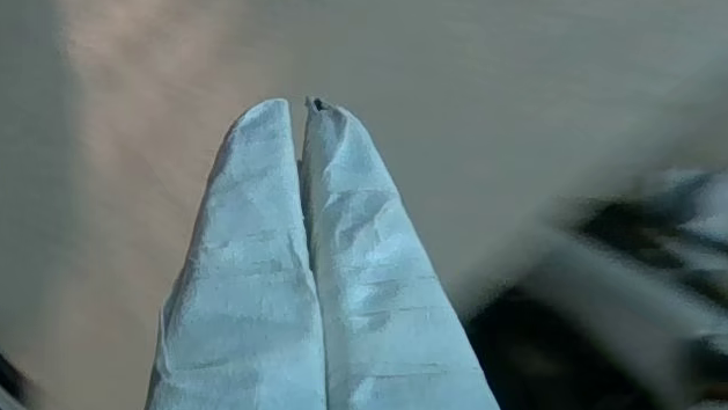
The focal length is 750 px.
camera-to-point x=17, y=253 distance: 13 in
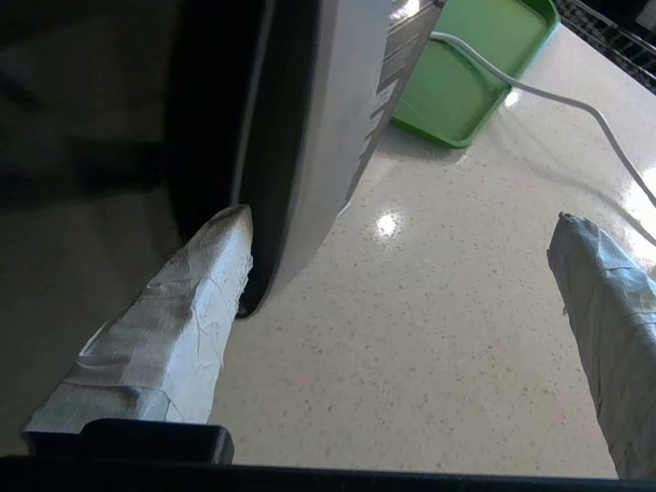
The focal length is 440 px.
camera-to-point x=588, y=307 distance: 4 in
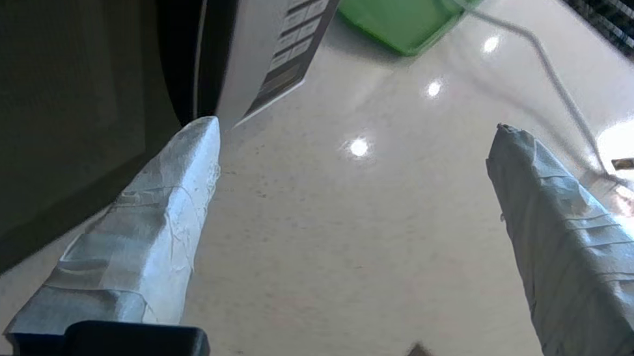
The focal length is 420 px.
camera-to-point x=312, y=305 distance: 12 in
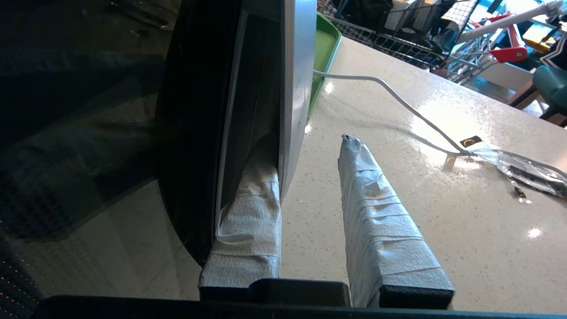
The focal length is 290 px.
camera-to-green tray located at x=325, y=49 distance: 21 in
